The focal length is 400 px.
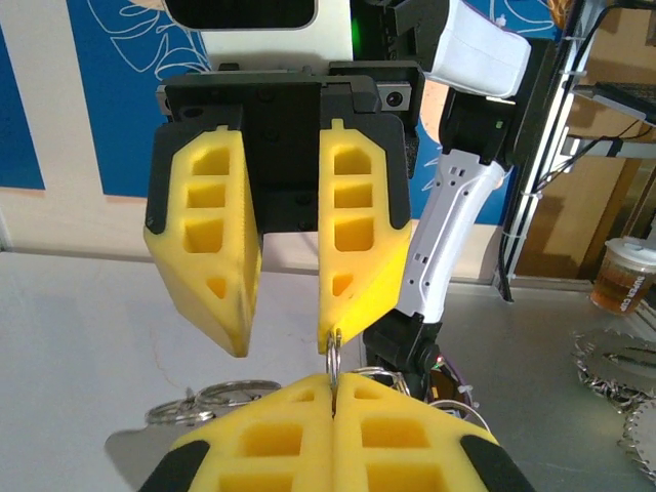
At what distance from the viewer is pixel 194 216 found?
4.22 inches

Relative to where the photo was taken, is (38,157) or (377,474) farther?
(38,157)

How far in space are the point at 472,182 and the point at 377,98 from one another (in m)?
0.324

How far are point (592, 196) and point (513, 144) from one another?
709mm

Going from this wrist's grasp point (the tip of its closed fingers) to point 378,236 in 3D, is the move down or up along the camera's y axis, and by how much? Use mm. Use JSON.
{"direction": "up", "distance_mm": 37}

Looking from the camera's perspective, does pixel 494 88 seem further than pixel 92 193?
No

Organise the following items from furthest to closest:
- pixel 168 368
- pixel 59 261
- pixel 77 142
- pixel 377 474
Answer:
pixel 59 261 > pixel 77 142 > pixel 168 368 > pixel 377 474

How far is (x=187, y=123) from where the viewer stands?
4.80 inches

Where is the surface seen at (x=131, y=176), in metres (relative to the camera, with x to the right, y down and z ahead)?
(-0.369, -0.128, 0.751)

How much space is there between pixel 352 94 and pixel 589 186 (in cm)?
102.1

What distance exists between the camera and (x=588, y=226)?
993 mm

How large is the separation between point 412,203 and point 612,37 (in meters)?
0.513

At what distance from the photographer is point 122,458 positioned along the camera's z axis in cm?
44.5

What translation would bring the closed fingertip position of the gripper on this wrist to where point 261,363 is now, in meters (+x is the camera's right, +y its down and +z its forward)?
(-0.099, 0.137, 0.494)

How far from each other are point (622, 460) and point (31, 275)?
962 mm

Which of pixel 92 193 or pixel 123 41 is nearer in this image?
pixel 123 41

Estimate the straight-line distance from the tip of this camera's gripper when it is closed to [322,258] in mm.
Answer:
33

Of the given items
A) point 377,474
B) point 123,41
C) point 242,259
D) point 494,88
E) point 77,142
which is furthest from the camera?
point 77,142

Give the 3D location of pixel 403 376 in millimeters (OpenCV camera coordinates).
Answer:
(89, 157, 481)

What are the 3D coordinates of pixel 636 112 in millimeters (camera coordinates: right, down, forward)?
(421, -182, 546)

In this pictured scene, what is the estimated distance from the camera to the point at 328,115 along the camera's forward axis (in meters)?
0.124

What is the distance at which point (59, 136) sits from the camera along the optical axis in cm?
72.0

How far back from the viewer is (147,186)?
0.758m

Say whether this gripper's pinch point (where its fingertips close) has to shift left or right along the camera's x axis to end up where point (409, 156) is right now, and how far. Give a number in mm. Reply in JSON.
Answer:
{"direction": "right", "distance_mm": 30}

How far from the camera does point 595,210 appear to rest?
0.973m

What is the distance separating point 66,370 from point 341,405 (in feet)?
2.015

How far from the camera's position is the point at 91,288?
0.714m
